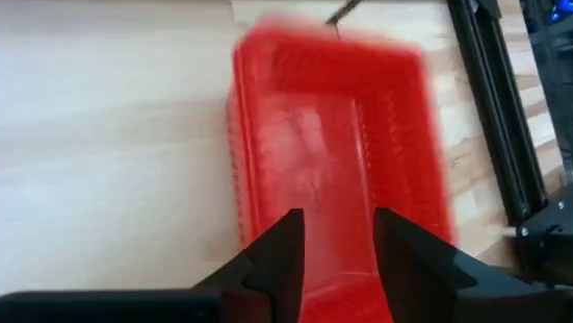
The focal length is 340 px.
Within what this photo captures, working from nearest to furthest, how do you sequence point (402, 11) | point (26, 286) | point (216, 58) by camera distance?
point (26, 286), point (216, 58), point (402, 11)

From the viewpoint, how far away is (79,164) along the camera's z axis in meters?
0.209

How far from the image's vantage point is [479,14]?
44.1cm

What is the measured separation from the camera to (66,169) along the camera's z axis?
0.206 metres

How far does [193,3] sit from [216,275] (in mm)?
242

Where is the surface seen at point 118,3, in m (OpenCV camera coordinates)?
(-0.112, -0.105, 0.231)

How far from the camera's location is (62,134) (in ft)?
0.678

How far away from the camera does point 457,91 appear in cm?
40.9

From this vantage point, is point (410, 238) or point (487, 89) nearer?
point (410, 238)

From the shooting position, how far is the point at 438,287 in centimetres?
6.2

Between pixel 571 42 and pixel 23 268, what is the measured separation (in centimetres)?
295.7

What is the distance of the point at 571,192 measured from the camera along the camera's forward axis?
47.5 centimetres

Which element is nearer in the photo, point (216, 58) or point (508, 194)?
point (216, 58)

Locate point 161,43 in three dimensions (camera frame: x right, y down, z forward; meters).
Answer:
(-0.086, -0.082, 0.238)

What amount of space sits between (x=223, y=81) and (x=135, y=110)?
0.213 feet

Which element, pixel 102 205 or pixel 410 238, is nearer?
pixel 410 238

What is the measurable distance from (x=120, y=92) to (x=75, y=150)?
4.5 centimetres

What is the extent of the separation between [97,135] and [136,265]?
8.4cm

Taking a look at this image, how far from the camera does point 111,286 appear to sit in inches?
8.23

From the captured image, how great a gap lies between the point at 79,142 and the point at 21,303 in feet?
0.654

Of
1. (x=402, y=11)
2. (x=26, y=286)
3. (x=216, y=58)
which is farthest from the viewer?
(x=402, y=11)

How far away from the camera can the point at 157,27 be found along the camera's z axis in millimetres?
239

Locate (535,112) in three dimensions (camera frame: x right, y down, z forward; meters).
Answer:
(0.375, -0.075, 0.482)
